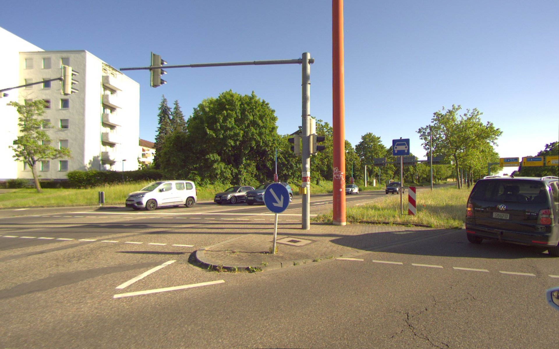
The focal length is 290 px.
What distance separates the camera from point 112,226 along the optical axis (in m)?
9.90

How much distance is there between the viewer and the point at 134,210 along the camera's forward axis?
16971 mm

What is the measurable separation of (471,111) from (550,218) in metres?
36.6

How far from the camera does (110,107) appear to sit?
45.4 metres

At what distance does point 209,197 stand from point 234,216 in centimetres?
1874

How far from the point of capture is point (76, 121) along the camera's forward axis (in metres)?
39.7

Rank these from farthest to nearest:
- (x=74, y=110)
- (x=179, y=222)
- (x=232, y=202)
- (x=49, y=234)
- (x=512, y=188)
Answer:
(x=74, y=110)
(x=232, y=202)
(x=179, y=222)
(x=49, y=234)
(x=512, y=188)

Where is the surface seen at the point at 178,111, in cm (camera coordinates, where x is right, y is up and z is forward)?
(-2353, 1426, 6542)

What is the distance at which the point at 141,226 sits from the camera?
9.91m

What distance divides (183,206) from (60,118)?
109 ft

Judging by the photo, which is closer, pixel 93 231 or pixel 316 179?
pixel 93 231

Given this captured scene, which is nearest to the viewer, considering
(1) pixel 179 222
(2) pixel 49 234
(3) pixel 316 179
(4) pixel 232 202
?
(2) pixel 49 234

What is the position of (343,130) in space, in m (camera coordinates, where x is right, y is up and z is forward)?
(2.12, 1.54, 9.82)

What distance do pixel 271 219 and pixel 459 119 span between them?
33341mm

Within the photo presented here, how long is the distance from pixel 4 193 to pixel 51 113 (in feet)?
51.9

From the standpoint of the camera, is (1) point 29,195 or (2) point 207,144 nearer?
(1) point 29,195

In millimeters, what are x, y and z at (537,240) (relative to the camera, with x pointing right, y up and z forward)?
(4831, -1162, 5404)

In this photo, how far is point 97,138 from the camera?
1668 inches

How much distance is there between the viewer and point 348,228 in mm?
8835

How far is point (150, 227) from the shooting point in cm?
952

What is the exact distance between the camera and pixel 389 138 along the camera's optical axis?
10.6 metres

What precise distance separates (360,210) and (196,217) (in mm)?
6762
